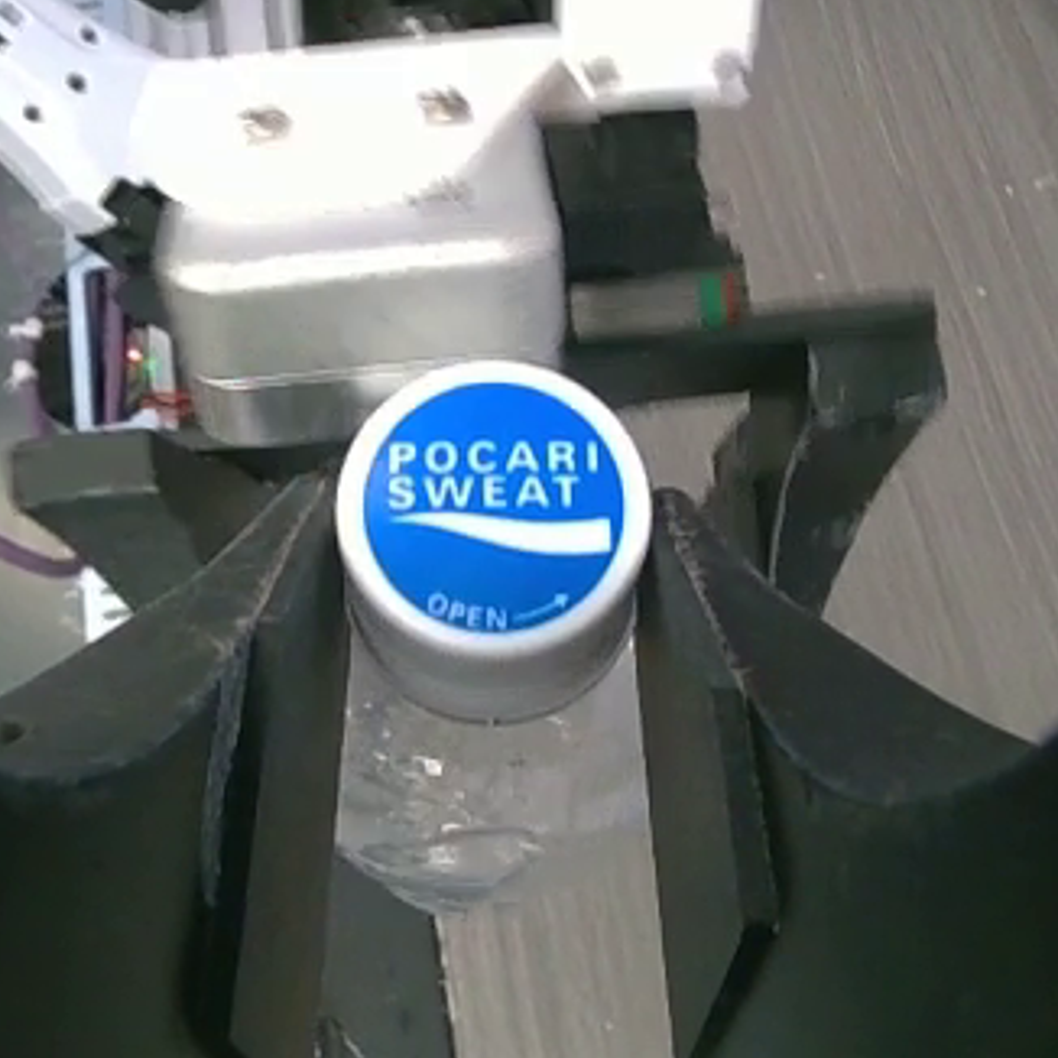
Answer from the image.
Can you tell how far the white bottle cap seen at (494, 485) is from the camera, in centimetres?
~11.7 cm
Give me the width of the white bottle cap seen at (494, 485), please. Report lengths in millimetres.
~28 mm
